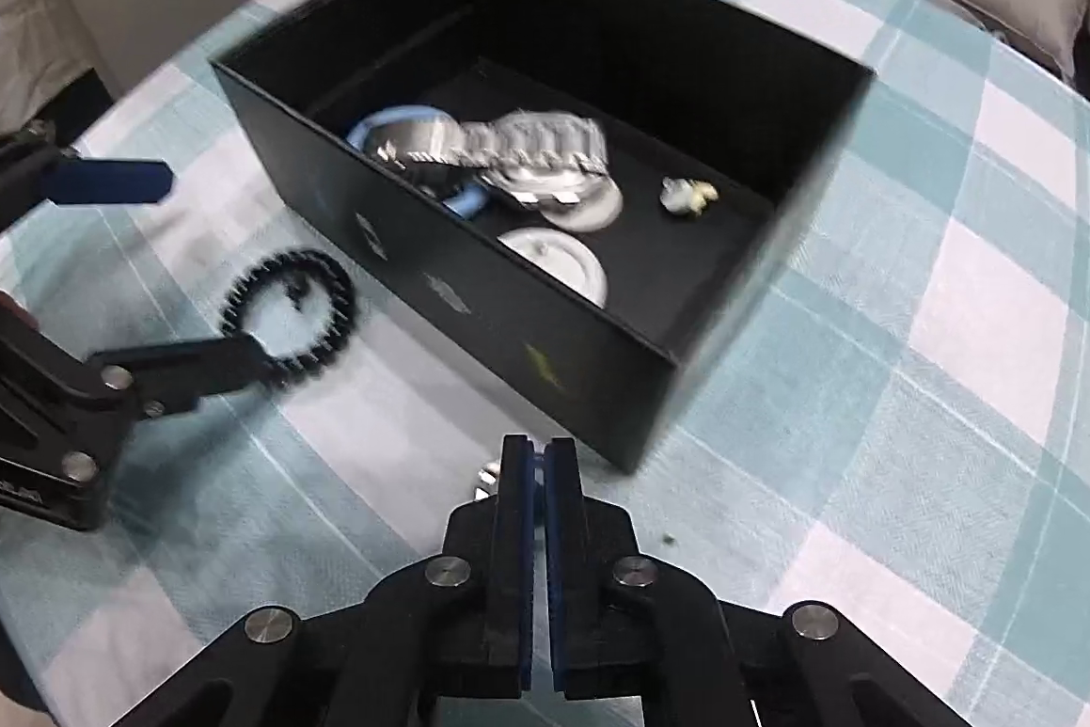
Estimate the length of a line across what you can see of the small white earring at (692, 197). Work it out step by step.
Physical size ≈ 2.1 cm
Edges: (659, 197), (718, 197)
Size in the image = 718 - 659 = 59 px
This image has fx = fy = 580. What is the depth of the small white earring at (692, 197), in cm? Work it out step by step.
Distance from the camera = focal length · physical size / size in the image = 580 · 2.1 / 59 = 20.6 cm
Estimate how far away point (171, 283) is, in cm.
20.1
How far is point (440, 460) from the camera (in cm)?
16.1
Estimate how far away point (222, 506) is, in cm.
15.4
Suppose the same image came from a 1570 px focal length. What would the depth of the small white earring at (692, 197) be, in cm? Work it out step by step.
Distance from the camera = focal length · physical size / size in the image = 1570 · 2.1 / 59 = 55.9 cm
